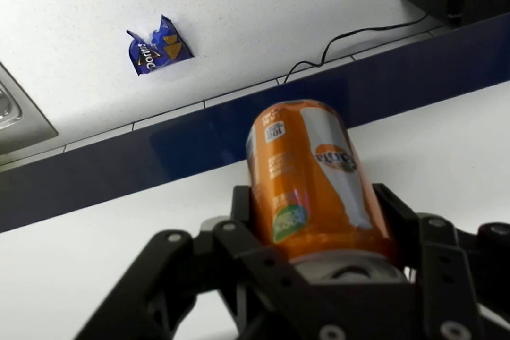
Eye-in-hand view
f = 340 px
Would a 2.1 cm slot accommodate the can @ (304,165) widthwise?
no
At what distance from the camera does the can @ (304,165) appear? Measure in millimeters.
141 mm
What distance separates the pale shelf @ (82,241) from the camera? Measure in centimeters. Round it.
24 cm
